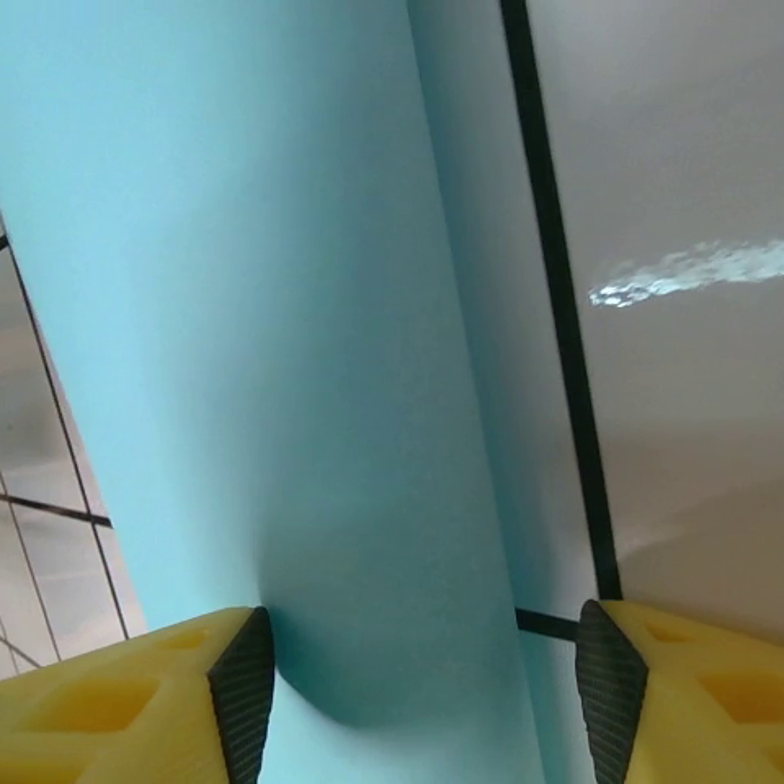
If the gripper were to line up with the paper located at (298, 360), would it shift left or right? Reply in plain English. Relative to the gripper, the paper located at (298, 360) is on the left.
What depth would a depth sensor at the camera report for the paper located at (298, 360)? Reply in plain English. Judging by eye, the paper located at (298, 360) is 3.1 inches from the camera.
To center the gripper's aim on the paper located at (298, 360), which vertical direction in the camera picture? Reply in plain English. Going by the hand-eye camera, the hand must shift toward the paper located at (298, 360) up.
